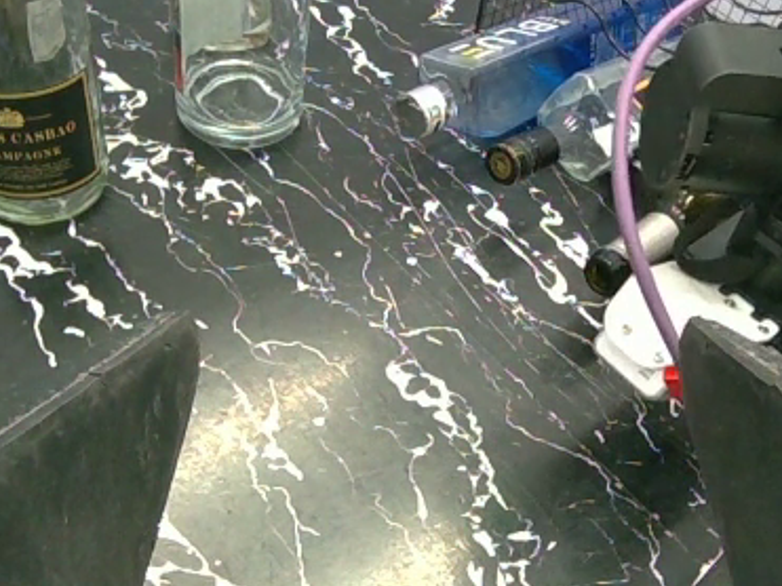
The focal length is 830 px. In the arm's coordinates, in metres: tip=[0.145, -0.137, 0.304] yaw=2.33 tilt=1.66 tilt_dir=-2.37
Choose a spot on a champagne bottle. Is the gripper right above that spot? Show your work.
Champagne bottle: at (1, 38)
Where the gripper would land: below the image
Gap right in the image ≈ -0.202 m
Gap up in the image ≈ 0.276 m
Image right, in the arm's axes = (cos(yaw), sin(yaw)) = (cos(2.33), sin(2.33)) = (-0.688, 0.725)
Image up, in the arm's axes = (-sin(yaw), cos(yaw)) = (-0.725, -0.688)
Move = gap right * image right + gap up * image up = -0.202 * (-0.688, 0.725) + 0.276 * (-0.725, -0.688) = (-0.061, -0.336) m
Target = tip + move = (0.145, -0.137) + (-0.061, -0.336) = (0.084, -0.473) m
Length of the move = sqrt((-0.061)^2 + (-0.336)^2) = 0.341 m
Lined up (within 0.02 m)? 0.341 >= 0.02, so no
